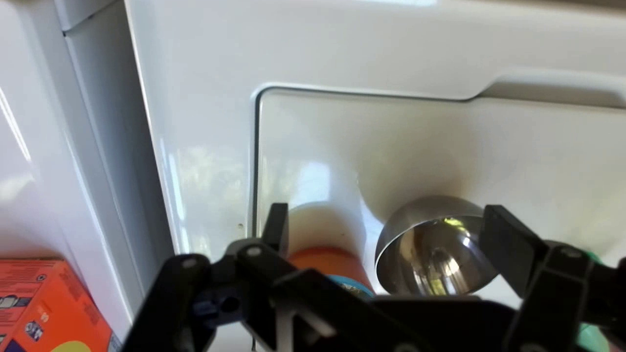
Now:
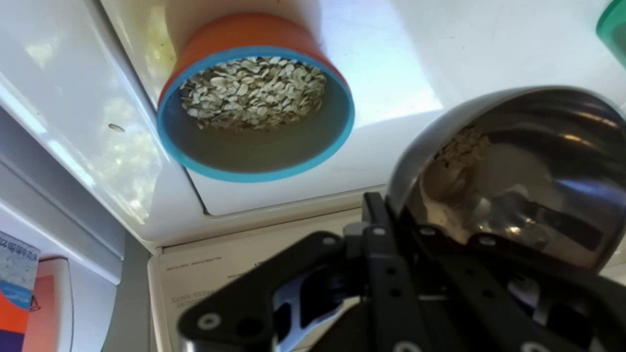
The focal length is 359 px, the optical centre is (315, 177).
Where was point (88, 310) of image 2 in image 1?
out of view
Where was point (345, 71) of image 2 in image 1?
[376, 282]
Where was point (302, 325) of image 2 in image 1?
on the gripper
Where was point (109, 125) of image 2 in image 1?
hidden
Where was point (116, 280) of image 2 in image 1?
out of view
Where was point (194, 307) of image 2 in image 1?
on the gripper
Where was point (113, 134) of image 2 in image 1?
hidden
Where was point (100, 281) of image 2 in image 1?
out of view
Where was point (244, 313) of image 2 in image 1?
on the gripper
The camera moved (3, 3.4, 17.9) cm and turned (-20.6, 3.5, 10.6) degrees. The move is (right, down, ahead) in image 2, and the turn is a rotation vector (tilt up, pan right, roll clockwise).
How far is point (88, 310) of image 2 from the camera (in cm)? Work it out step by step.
Same point in image 1: out of view, so can't triangulate
Depth by eye ~ 43.9 cm
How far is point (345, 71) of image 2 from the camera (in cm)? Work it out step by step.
Same point in image 1: (376, 282)
Lens distortion: small
With the camera's turn undone = (376, 282) rotated by (20.6, -3.5, -10.6) degrees = (358, 140)
Parallax in y = 140 - 71 = 69 px
Pixels from centre = 140 - 177 = -37 px
Depth = (focal length * move down - pixels from centre * move ahead) / parallax = (359 * 3.4 - (-37) * 17.9) / 69 = (1220.6 - (-662.3)) / 69 = 1882.9 / 69 = 27.3 cm
